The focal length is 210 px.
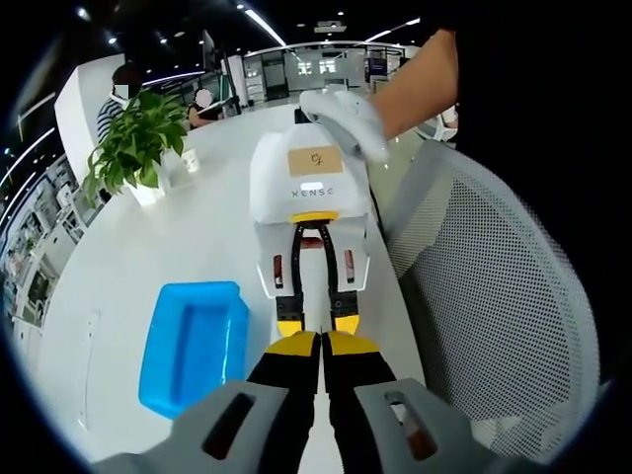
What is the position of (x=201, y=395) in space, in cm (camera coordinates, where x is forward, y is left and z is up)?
(15.9, 13.5, -18.3)

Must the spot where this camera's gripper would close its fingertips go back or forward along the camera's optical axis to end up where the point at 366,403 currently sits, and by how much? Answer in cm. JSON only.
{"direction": "back", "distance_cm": 7.1}

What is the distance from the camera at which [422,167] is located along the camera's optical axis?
0.828 ft

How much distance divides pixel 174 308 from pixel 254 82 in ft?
20.476

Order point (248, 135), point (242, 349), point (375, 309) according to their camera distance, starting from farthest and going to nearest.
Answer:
point (248, 135)
point (375, 309)
point (242, 349)

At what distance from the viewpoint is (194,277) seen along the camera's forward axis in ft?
0.939

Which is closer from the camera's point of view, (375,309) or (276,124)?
(375,309)

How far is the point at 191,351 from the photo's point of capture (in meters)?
0.200

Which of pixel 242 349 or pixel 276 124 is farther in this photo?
pixel 276 124

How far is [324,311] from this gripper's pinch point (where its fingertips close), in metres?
0.125

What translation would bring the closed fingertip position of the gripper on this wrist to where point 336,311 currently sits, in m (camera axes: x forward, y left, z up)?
(0.046, -0.010, -0.002)

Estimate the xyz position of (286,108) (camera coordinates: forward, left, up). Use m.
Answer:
(1.247, 0.225, 0.908)

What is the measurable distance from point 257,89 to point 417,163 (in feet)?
20.210

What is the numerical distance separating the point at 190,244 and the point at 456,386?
46.7 cm

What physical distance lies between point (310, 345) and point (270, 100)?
634.0 cm

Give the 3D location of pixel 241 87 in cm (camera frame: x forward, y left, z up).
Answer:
(437.9, 215.4, 417.2)

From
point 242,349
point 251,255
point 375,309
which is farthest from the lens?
point 251,255

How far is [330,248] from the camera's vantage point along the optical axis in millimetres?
160

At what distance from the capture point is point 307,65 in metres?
4.156

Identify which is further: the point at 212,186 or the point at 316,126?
the point at 212,186

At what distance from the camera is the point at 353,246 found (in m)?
0.161

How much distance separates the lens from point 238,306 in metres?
0.210

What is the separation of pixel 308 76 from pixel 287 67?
635 mm

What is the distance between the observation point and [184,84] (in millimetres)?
3713

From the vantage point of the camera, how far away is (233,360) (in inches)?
6.66

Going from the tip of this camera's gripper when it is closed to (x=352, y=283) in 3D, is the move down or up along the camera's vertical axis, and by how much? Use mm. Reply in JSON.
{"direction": "up", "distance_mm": 22}

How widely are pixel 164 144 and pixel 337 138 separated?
1.846ft
